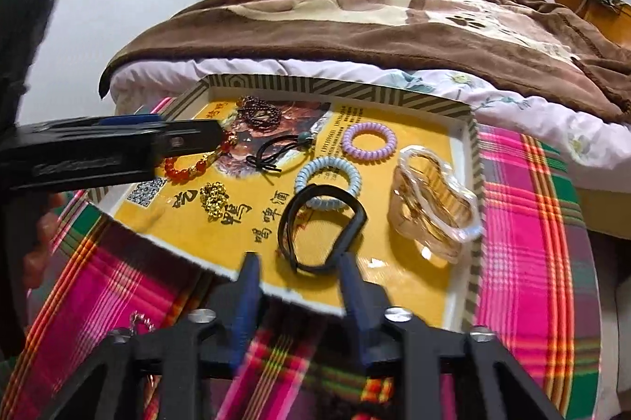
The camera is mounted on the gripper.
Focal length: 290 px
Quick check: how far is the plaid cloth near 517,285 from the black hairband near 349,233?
Around 14 centimeters.
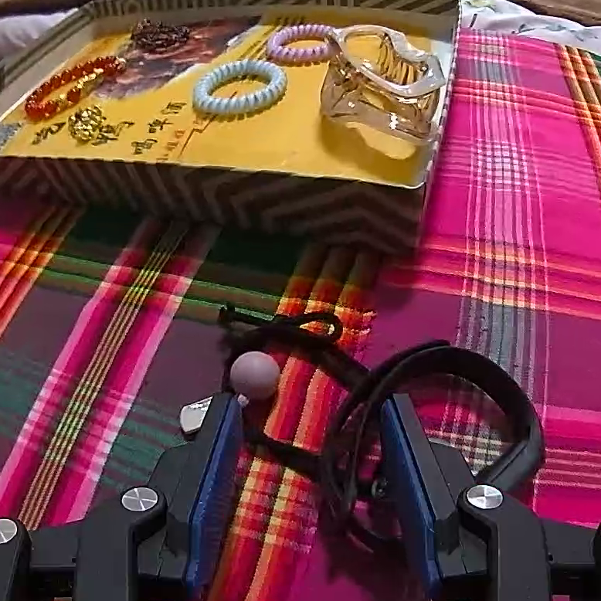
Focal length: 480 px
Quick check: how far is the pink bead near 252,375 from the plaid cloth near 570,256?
Around 13 centimeters.
